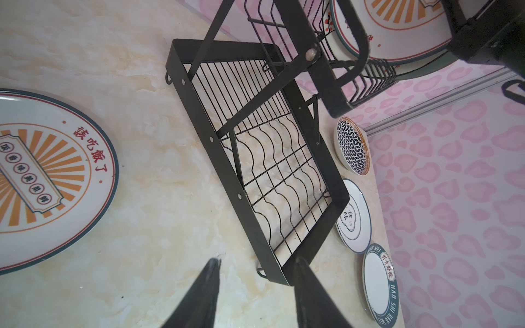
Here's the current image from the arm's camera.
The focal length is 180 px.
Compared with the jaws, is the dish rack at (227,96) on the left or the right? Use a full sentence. In the photo, the dish rack at (227,96) is found to the left of the gripper.
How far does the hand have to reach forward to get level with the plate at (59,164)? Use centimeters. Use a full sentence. Along the gripper's pointing direction, the plate at (59,164) lies ahead of the fingertips by 13.1 cm.
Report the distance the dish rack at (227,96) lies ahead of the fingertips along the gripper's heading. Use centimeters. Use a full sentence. Only counting the approach direction, the dish rack at (227,96) is forward of the fingertip plane by 35.4 cm.
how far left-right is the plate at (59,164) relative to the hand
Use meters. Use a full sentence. Lining my fingers up with the plate at (59,164) takes a sideways move of 0.233 m left.
